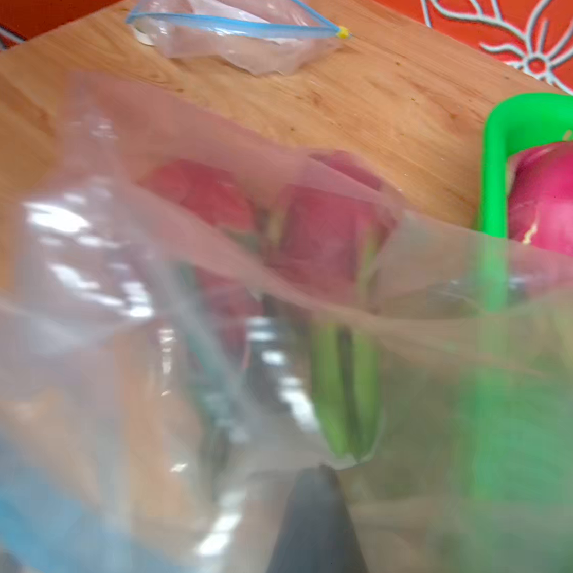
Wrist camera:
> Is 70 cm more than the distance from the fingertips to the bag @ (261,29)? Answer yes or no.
Yes.
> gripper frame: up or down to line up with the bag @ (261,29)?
Up.
